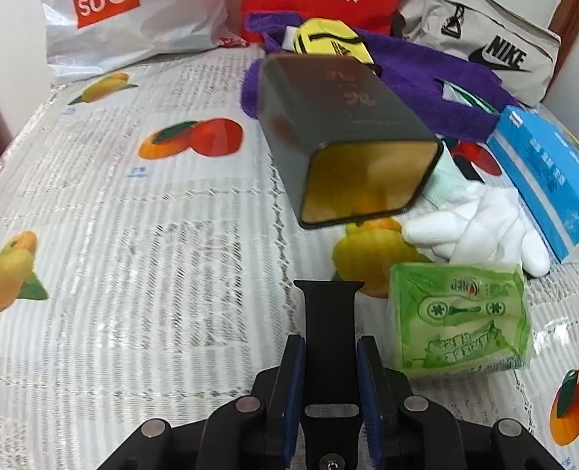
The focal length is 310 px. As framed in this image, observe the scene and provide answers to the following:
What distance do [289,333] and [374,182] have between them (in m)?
0.091

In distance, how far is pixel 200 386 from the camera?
0.402 ft

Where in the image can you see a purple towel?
(416, 86)

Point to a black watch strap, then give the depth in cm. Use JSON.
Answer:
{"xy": [327, 313], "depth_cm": 12.8}

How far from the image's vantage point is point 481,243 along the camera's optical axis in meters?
0.151

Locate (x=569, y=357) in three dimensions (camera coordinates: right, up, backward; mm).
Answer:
(188, -80, -134)

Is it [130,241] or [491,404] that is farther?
[130,241]

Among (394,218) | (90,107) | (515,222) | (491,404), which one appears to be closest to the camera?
(491,404)

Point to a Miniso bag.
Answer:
(122, 0)

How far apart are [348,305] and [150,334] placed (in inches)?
3.76

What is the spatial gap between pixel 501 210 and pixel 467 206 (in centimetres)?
2.1

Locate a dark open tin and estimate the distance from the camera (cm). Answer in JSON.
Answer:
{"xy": [350, 136], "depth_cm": 13.9}

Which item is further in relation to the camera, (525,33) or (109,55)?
(525,33)

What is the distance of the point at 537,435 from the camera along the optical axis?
10.4 cm

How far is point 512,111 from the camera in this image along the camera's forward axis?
23.2cm

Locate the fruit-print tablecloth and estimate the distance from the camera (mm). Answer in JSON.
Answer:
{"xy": [131, 227], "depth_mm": 173}

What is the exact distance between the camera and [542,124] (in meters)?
0.220

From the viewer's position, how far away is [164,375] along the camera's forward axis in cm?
12.4

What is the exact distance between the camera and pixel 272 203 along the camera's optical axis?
0.193m

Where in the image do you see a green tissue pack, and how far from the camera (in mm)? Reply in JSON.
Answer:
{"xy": [462, 318], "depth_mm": 120}

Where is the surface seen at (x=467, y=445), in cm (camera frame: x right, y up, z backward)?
(4.3, -5.3, -5.5)

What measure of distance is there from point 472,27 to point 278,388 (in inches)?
21.50

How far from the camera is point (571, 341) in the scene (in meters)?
0.141
